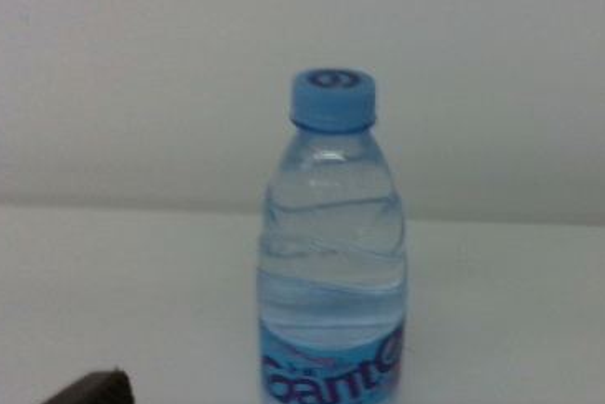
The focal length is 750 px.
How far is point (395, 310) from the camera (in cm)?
30.3
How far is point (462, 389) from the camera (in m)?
0.37
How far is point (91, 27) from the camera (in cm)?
50.1
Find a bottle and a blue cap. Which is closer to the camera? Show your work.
Bottle: at (304, 338), depth ≈ 29.2 cm
Blue cap: at (333, 91), depth ≈ 25.0 cm
Depths: 25.0 < 29.2
Closer: blue cap
